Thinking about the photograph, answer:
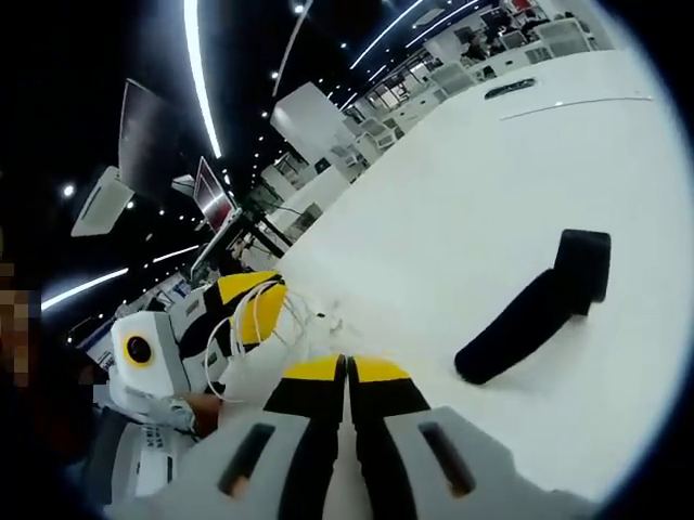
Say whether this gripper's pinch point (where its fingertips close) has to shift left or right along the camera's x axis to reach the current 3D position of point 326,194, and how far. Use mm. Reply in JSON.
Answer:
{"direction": "left", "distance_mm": 210}

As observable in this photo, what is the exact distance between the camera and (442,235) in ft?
0.82

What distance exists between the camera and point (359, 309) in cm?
26.8

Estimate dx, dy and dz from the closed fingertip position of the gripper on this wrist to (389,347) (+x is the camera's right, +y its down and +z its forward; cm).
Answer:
(2.9, 2.6, 6.9)

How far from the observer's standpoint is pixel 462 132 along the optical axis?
44.4cm

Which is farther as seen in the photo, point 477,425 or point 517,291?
point 517,291

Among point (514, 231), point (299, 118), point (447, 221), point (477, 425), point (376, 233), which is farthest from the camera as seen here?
point (299, 118)

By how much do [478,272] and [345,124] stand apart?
4658mm

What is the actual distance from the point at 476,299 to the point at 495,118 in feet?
1.55

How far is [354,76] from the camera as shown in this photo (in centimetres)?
484.9

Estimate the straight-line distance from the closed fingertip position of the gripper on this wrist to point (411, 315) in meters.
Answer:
0.09

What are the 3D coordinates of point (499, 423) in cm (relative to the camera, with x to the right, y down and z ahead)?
(9.1, 9.9, 8.7)

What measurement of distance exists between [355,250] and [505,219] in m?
0.25

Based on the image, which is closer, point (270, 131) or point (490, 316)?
point (490, 316)

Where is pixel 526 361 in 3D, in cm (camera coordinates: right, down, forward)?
(11.6, 6.6, 10.2)

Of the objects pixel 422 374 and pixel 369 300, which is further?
pixel 369 300

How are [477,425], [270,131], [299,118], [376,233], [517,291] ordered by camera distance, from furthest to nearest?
[270,131], [299,118], [376,233], [517,291], [477,425]

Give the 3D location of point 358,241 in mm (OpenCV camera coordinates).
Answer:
(22, -32, 412)

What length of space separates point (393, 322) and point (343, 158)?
5048 mm

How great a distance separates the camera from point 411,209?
353 mm

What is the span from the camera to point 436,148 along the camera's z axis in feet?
1.59

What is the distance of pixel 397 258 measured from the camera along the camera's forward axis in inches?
11.22

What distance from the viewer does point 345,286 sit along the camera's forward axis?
328 mm

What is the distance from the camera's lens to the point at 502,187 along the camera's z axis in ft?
0.72

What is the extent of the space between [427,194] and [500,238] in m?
0.19

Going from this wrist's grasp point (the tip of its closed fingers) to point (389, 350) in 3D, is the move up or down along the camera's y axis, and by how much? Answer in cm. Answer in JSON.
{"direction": "down", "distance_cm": 2.9}

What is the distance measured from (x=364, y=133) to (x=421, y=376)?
412.6 centimetres
